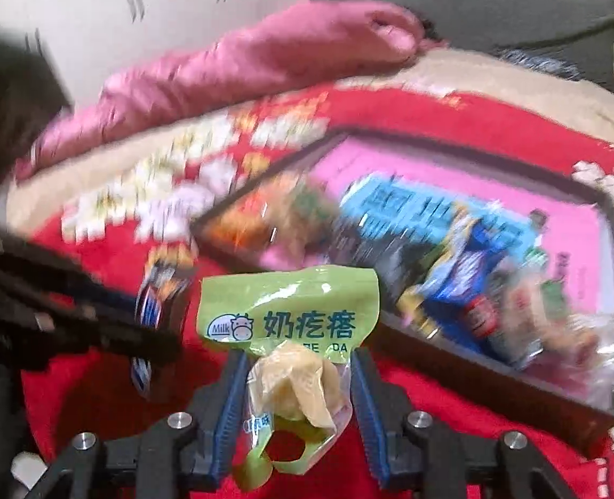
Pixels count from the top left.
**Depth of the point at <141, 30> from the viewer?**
About 69.7 inches.

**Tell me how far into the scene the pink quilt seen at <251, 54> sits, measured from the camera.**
About 27.1 inches.

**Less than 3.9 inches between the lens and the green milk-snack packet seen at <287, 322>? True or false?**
False.

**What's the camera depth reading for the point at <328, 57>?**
About 29.0 inches.

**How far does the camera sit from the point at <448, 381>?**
About 5.4 inches.

